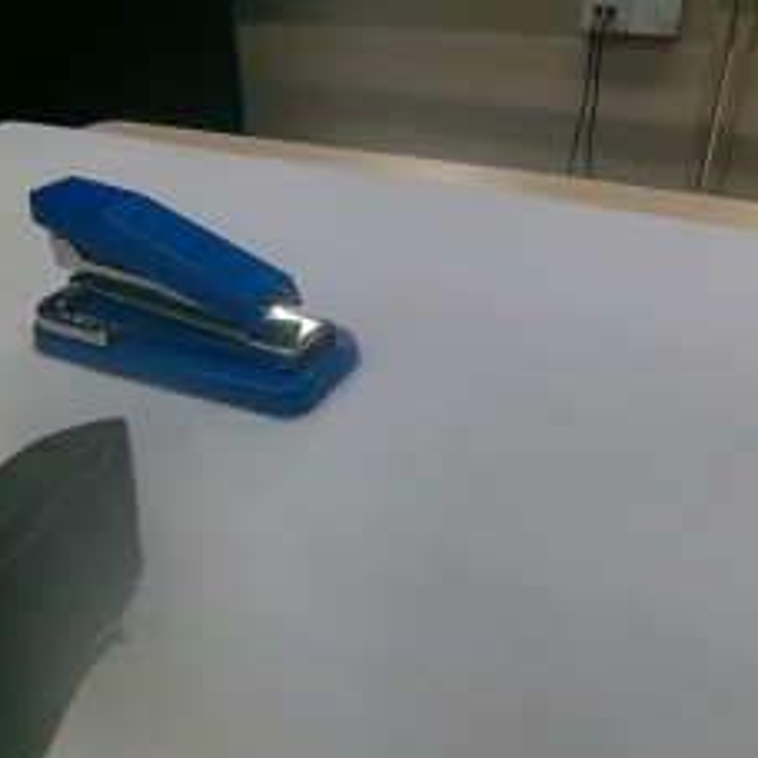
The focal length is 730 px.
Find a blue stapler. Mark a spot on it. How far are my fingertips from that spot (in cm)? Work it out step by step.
Where the fingertips would meet: at (458, 440), depth ≈ 11.2 cm
Blue stapler: at (174, 314), depth ≈ 27.2 cm
Ahead = object depth − fingertip depth = 27.2 − 11.2 = 16.0 cm
Right of the fingertips ≈ -9.4 cm
Down from the fingertips ≈ -3.8 cm
Straight-line distance = √(ahead² + right² + down²) = √(16.0² + (-9.4)² + (-3.8)²) = 18.9 cm
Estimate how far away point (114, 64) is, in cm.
105.4
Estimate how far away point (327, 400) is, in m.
0.260
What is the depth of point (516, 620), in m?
0.181
